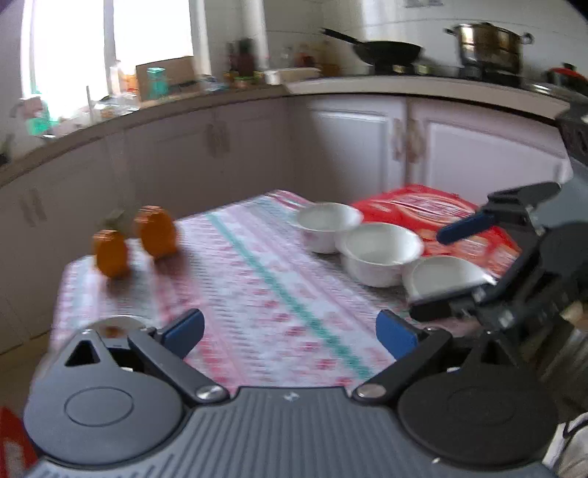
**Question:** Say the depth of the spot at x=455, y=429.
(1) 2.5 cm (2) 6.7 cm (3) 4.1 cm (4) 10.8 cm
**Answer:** (3)

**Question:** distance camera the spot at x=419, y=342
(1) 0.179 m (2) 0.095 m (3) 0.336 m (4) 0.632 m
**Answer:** (2)

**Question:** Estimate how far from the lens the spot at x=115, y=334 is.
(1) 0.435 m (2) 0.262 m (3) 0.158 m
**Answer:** (2)

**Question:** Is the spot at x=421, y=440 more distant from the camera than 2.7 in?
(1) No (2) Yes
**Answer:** (1)

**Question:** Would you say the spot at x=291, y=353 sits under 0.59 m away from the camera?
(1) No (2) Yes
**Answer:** (2)

